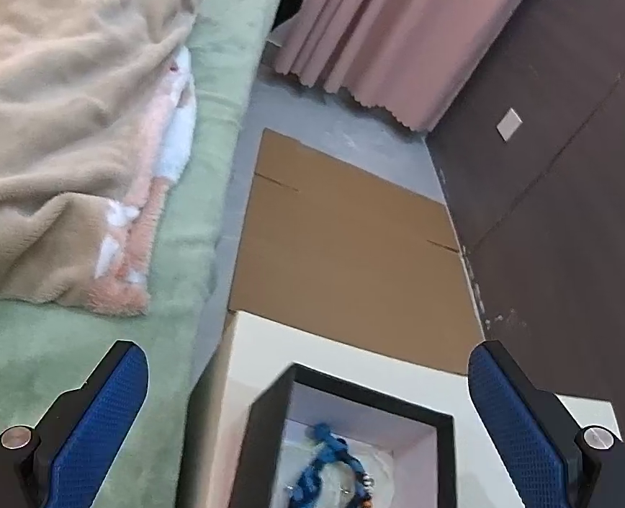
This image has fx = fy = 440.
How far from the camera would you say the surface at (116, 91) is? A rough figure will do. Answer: 13 inches
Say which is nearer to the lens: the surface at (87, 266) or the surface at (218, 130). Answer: The surface at (87, 266)
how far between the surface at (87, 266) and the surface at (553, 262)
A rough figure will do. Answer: 41 inches
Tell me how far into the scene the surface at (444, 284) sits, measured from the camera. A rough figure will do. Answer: 47 inches
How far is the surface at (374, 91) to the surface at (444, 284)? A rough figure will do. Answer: 32 inches
